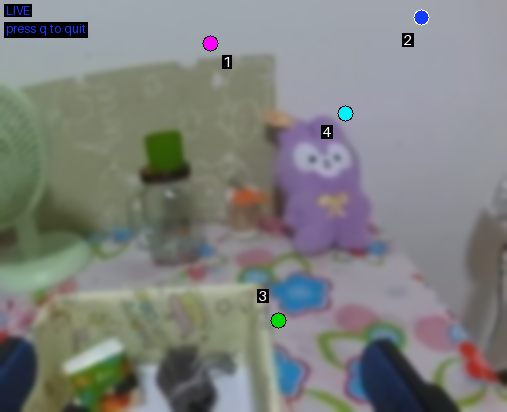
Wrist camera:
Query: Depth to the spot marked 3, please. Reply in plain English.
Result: That's 0.430m.
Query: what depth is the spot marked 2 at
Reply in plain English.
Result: It's 0.599m away.
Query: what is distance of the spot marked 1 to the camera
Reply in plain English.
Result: That's 0.581m.
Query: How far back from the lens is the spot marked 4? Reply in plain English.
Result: Somewhere near 0.651m.
